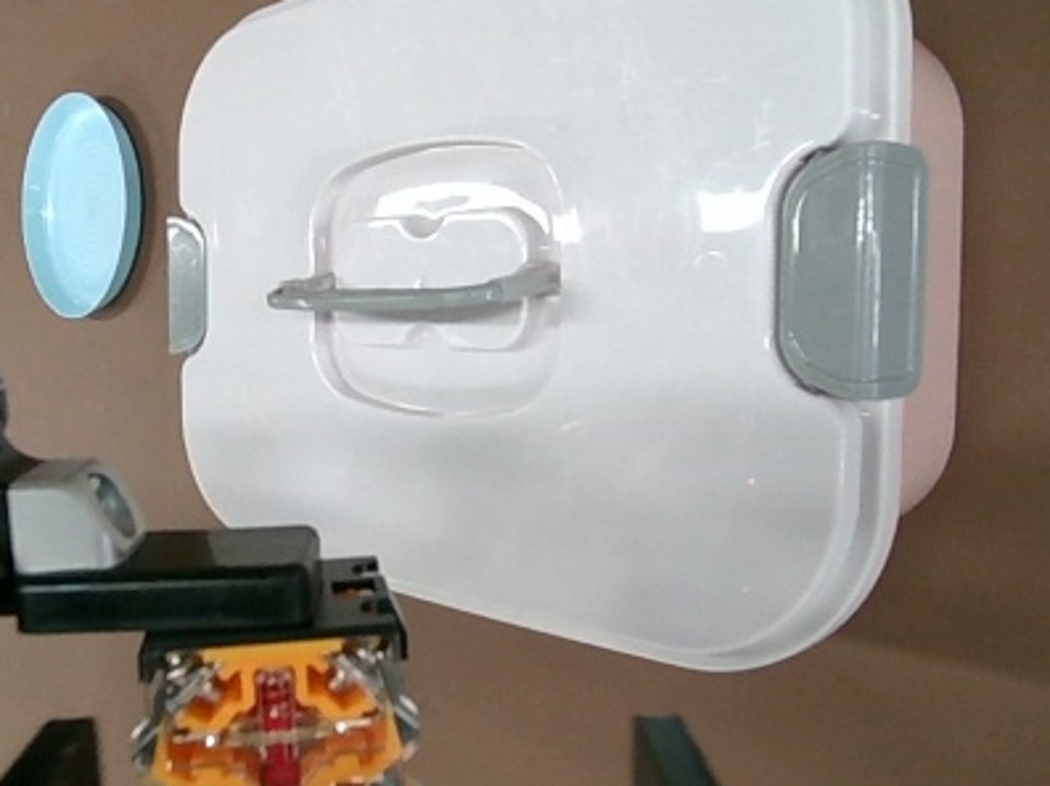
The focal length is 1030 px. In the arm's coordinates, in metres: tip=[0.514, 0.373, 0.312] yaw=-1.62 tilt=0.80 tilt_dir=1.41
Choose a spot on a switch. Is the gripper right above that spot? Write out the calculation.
Switch: at (271, 729)
Spot straight below the gripper: (364, 744)
Gap right in the picture ~ -0.011 m
Gap up in the picture ~ 0.002 m
Picture right, in the arm's axes = (cos(yaw), sin(yaw)) = (cos(-1.62), sin(-1.62)) = (-0.049, -0.999)
Picture up, in the arm's axes = (-sin(yaw), cos(yaw)) = (0.999, -0.049)
Move = gap right * picture right + gap up * picture up = -0.011 * (-0.049, -0.999) + 0.002 * (0.999, -0.049) = (0.003, 0.011) m
New position = tip + move = (0.514, 0.373) + (0.003, 0.011) = (0.517, 0.384) m
Length of the move = sqrt(0.003**2 + 0.011**2) = 0.011 m
Lined up (within 0.02 m)? 0.011 < 0.02, so yes
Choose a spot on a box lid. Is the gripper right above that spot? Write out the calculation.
Box lid: at (638, 133)
Spot straight below the gripper: (364, 744)
Gap right in the picture ~ -0.052 m (measured parallel to the ground, though from here the point appears right of the landing spot)
Gap up in the picture ~ 0.125 m
Picture right, in the arm's axes = (cos(yaw), sin(yaw)) = (cos(-1.62), sin(-1.62)) = (-0.049, -0.999)
Picture up, in the arm's axes = (-sin(yaw), cos(yaw)) = (0.999, -0.049)
Move = gap right * picture right + gap up * picture up = -0.052 * (-0.049, -0.999) + 0.125 * (0.999, -0.049) = (0.127, 0.046) m
New position = tip + move = (0.514, 0.373) + (0.127, 0.046) = (0.641, 0.419) m
Length of the move = sqrt(0.127**2 + 0.046**2) = 0.135 m
Lined up (within 0.02 m)? 0.135 >= 0.02, so no
